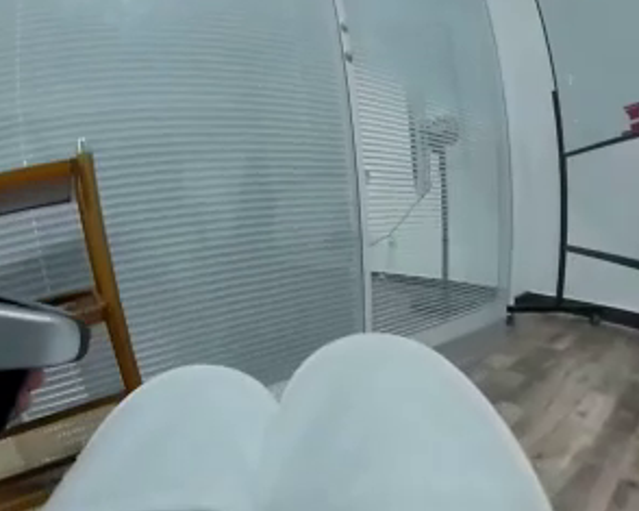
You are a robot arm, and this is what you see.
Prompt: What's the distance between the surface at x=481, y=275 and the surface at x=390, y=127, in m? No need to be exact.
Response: I get 0.82 m.

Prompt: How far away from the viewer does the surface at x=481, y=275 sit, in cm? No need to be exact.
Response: Roughly 151 cm from the viewpoint.

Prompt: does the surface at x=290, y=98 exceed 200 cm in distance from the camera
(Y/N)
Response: N

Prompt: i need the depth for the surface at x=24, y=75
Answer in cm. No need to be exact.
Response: The camera is 58 cm from the surface at x=24, y=75.

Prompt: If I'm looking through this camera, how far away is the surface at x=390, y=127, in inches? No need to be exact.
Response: About 45 in from the camera.

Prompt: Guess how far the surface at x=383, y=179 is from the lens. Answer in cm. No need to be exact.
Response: 114 cm, roughly.

